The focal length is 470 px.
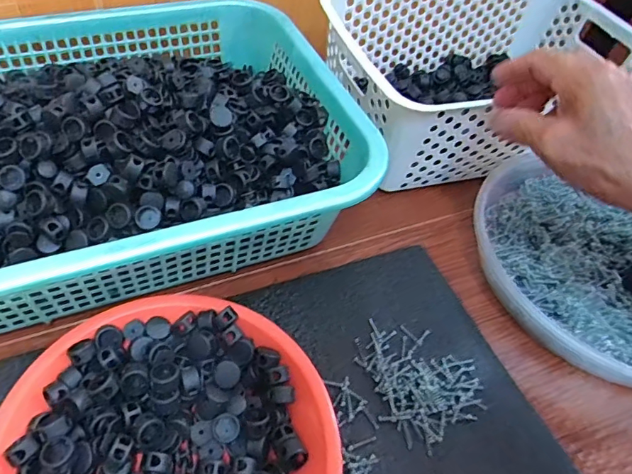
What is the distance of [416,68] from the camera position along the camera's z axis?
0.57 meters

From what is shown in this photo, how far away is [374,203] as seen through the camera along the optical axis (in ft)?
1.49

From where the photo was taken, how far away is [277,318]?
0.36m

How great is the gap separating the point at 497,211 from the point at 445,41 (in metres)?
0.24

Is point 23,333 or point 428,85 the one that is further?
point 428,85

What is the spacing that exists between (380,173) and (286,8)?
298mm

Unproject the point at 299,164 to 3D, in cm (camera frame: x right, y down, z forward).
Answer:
(-1.3, -5.6, 36.5)

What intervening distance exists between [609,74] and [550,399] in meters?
0.23

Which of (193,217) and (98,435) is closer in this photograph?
(98,435)

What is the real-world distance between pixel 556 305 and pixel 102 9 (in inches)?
18.78

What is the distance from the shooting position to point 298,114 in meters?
0.40

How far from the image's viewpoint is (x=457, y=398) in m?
0.34

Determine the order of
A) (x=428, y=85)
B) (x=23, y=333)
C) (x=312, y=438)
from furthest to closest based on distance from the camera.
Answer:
(x=428, y=85) > (x=23, y=333) > (x=312, y=438)

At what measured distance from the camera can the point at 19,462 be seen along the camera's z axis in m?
0.25

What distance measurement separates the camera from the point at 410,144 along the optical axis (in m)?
0.41

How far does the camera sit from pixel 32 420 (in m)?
0.27

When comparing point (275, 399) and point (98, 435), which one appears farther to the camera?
point (275, 399)

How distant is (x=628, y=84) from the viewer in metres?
0.29

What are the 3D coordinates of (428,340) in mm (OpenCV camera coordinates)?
(82, 76, 360)

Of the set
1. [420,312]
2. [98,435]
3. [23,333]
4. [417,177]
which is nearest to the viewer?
[98,435]

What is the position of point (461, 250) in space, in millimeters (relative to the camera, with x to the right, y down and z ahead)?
(128, 12, 435)

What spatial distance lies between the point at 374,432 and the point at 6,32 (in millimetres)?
454

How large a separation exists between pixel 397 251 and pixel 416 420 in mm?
144
